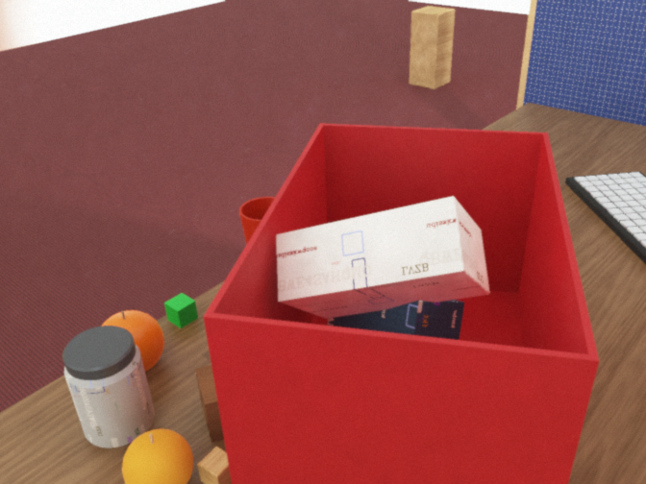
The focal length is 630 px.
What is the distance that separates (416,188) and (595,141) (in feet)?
2.079

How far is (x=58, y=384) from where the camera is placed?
0.703 meters

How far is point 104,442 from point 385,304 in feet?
1.000

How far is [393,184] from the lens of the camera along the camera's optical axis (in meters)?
0.773

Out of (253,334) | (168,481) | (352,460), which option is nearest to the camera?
(253,334)

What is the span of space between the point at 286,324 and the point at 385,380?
0.258ft

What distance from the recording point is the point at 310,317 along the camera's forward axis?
76.6cm

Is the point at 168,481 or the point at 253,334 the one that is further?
the point at 168,481

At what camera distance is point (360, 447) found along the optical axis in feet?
1.563

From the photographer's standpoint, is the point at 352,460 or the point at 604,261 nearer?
the point at 352,460

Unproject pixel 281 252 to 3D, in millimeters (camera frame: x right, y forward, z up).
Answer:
(-38, 574, -9)

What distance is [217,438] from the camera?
62.4cm

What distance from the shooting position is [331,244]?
1.816ft

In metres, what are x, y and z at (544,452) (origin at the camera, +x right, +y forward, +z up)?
(0.154, 0.439, -0.146)

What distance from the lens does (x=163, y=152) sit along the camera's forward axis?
9.326ft

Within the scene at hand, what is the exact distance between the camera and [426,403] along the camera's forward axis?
1.440 feet

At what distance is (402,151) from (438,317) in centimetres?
23.0

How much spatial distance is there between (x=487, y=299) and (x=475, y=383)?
0.401m

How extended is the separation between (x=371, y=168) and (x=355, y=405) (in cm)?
37.8

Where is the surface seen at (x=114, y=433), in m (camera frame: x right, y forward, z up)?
(-0.202, 0.607, -0.186)

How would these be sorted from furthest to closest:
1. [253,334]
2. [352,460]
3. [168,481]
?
1. [168,481]
2. [352,460]
3. [253,334]

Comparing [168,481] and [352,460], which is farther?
[168,481]

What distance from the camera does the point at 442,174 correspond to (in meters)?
0.752
